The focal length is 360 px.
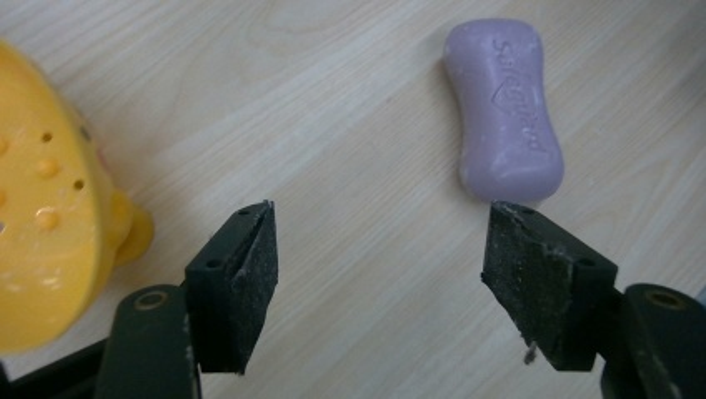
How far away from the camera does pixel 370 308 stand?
6.76 inches

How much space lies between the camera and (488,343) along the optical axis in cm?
17.7

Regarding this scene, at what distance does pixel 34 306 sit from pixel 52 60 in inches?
4.63

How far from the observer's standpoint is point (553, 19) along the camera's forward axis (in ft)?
0.698

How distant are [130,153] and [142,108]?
0.023m

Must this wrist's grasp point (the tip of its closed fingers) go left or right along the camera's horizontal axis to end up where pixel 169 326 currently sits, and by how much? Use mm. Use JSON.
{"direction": "left", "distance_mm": 40}

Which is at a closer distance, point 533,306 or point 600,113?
point 533,306

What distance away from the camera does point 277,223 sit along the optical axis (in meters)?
0.172

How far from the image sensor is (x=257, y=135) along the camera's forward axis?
0.177 meters

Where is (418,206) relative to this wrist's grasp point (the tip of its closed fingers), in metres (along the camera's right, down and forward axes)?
(0.023, -0.004, 0.069)

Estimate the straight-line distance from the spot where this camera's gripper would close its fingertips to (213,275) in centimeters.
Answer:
6.0

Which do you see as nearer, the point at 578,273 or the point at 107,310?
the point at 578,273

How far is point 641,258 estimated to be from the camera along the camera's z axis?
7.70 inches

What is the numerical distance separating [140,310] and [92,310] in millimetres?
123

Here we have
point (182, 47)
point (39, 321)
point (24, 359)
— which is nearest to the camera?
point (39, 321)

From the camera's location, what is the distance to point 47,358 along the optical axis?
151 millimetres

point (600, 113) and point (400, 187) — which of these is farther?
point (600, 113)

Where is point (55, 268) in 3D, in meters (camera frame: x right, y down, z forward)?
(-0.109, 0.025, 0.132)

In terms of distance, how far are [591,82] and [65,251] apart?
0.272 metres

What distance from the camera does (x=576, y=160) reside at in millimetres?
199

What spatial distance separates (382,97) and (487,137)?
0.058 metres

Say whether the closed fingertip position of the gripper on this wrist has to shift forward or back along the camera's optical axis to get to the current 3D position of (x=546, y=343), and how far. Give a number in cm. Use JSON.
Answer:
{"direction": "back", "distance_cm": 4.0}

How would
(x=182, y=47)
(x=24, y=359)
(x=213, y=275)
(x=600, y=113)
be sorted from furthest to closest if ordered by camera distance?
1. (x=600, y=113)
2. (x=182, y=47)
3. (x=24, y=359)
4. (x=213, y=275)

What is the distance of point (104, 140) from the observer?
0.168 metres

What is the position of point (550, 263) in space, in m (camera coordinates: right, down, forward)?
(0.040, 0.013, 0.072)

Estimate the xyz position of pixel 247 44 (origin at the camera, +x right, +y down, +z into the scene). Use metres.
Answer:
(-0.054, -0.080, 0.184)

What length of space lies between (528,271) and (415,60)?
148mm
